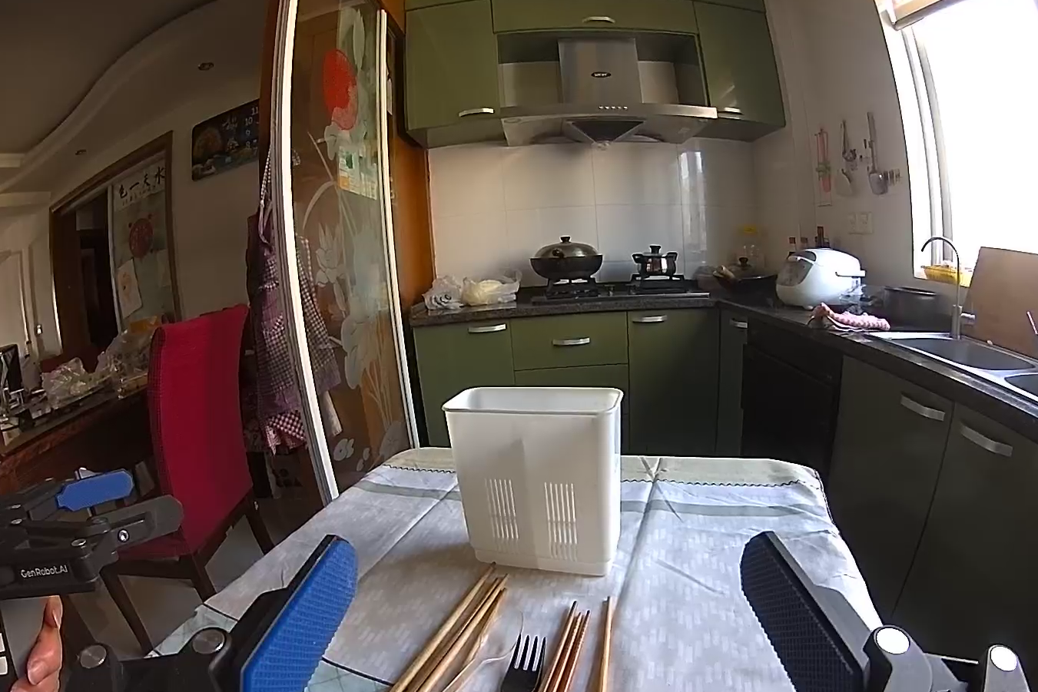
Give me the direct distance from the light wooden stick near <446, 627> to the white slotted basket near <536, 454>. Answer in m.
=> Around 0.158 metres
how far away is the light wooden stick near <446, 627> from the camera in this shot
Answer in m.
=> Around 0.344 metres
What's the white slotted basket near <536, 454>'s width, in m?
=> Around 0.138 metres
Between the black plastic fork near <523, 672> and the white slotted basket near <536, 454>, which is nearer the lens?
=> The black plastic fork
